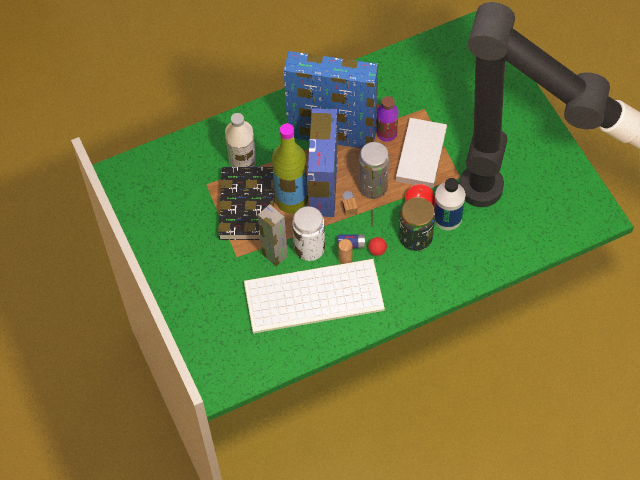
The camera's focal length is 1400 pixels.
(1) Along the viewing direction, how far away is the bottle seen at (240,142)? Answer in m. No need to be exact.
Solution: approx. 3.2 m
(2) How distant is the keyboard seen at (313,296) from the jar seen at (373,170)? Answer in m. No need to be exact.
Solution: approx. 0.3 m
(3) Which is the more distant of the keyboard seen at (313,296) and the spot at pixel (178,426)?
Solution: the spot at pixel (178,426)
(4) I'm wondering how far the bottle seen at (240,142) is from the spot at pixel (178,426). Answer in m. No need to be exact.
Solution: approx. 1.0 m
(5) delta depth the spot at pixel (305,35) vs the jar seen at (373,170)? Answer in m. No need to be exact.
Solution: approx. 1.5 m
